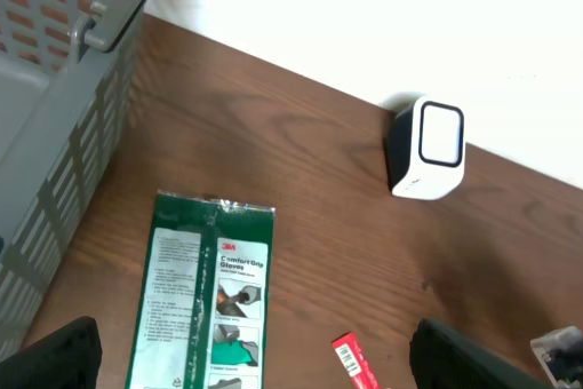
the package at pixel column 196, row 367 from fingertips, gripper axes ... left by 2.3 inches, down by 9.5 inches, forward by 7.7 inches
